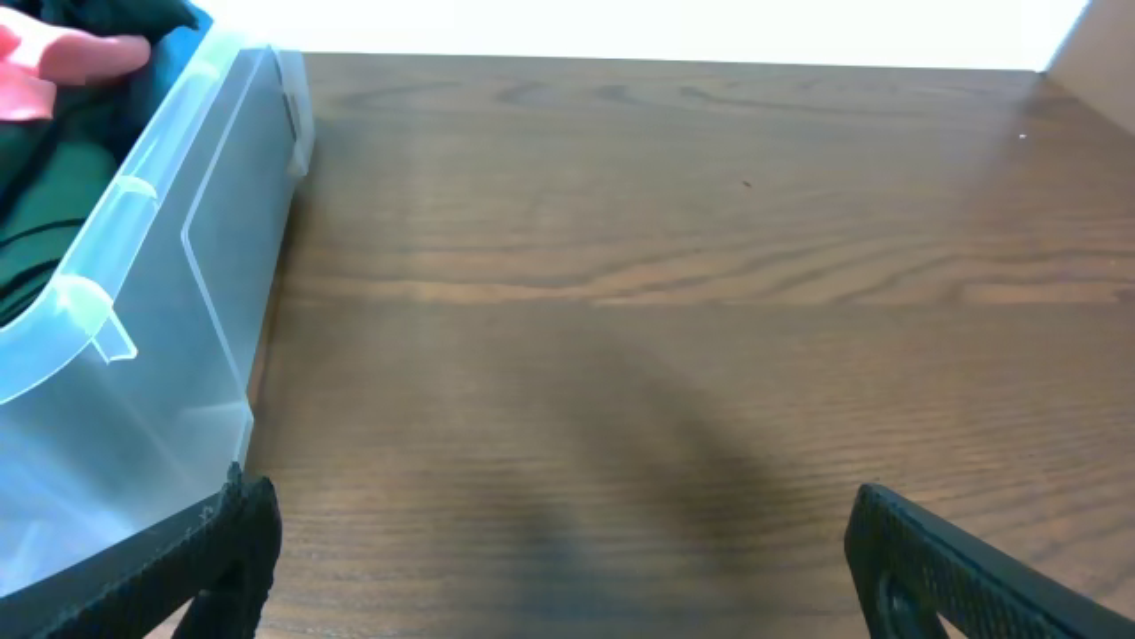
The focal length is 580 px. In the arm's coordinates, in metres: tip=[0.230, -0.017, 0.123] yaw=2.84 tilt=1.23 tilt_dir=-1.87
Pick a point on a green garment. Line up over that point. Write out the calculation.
Green garment: at (61, 153)
Going straight down, the gripper lands: below the picture
Error right in the picture ≈ -0.194 m
Error up in the picture ≈ 0.154 m
Picture right, in the arm's axes = (cos(yaw), sin(yaw)) = (cos(2.84), sin(2.84)) = (-0.955, 0.297)
Picture up, in the arm's axes = (-sin(yaw), cos(yaw)) = (-0.297, -0.955)
Move = error right × picture right + error up × picture up = -0.194 × (-0.955, 0.297) + 0.154 × (-0.297, -0.955) = (0.140, -0.205) m
Goal = tip + move = (0.230, -0.017) + (0.140, -0.205) = (0.370, -0.222) m
Length of the move = √(0.140² + (-0.205)²) = 0.248 m
Already lined up (within 0.02 m)? 0.248 ≥ 0.02, so no
